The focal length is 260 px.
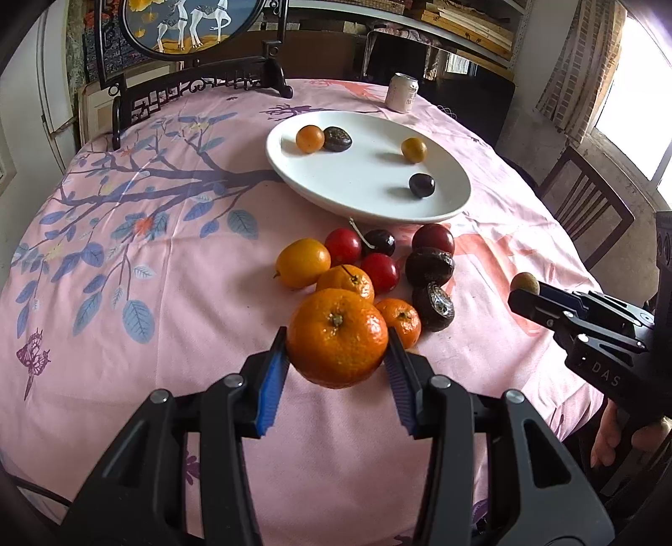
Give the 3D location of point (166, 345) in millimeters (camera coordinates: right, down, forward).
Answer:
(-121, 56, 149)

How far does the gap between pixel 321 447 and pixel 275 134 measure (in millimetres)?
316

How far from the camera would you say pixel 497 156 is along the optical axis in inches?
17.38

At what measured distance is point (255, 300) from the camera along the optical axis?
0.606 feet

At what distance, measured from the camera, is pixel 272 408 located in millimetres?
76

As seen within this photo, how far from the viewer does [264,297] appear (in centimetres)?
18.8

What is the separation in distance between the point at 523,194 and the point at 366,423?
443 millimetres

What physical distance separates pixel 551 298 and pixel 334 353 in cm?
16.9

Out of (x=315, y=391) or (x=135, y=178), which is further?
(x=135, y=178)

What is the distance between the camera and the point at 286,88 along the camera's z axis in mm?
463

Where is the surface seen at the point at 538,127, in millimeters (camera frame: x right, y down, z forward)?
(1210, -831, 1016)

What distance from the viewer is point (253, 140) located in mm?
318

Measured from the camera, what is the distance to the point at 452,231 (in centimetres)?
26.9

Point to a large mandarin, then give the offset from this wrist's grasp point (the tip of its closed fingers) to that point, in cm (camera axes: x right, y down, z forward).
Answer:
[337,337], offset (0.1, -0.7, -3.1)

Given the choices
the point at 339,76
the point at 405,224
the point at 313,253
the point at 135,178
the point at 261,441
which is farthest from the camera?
the point at 339,76

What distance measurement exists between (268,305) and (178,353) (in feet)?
0.252

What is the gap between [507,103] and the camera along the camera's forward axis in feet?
3.527

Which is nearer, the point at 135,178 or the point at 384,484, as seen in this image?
the point at 384,484
